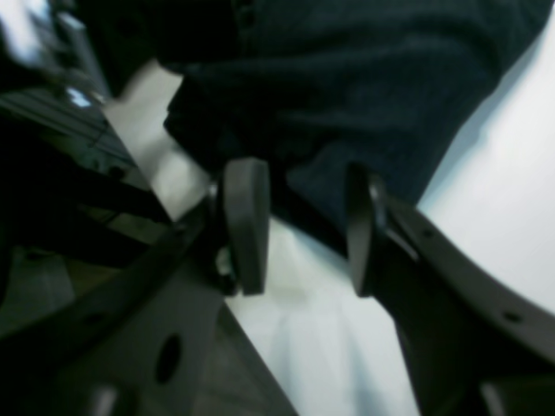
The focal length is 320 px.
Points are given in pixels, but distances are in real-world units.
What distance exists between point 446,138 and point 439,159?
0.013 m

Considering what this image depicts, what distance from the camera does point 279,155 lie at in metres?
0.223

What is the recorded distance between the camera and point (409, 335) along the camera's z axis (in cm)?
7.7

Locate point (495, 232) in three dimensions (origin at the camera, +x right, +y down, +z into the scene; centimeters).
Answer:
(10.6, 1.2, 14.5)

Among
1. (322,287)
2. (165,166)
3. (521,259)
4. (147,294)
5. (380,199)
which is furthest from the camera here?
(165,166)

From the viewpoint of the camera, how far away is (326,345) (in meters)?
0.174

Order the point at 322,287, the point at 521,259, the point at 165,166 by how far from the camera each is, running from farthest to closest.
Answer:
1. the point at 165,166
2. the point at 322,287
3. the point at 521,259

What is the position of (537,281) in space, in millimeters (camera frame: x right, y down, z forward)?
(116, 33, 131)

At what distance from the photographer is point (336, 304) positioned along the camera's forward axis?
0.178 metres

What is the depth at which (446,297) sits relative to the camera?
6.0 cm

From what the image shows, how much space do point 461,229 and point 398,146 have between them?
0.185 ft

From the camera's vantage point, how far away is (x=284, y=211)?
0.214 m

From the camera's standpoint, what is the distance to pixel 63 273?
184.2 centimetres

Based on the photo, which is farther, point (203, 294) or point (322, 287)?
point (322, 287)

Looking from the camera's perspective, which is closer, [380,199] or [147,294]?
[147,294]

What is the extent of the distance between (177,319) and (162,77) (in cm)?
35.9

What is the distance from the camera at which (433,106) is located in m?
0.167

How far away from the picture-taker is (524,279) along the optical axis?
13.3 centimetres

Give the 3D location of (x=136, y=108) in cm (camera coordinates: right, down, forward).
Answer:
(-15.9, -11.4, 37.6)

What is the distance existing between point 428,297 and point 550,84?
0.163 m

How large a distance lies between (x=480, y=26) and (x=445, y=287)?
0.541 feet

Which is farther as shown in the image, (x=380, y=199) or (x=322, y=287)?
(x=322, y=287)
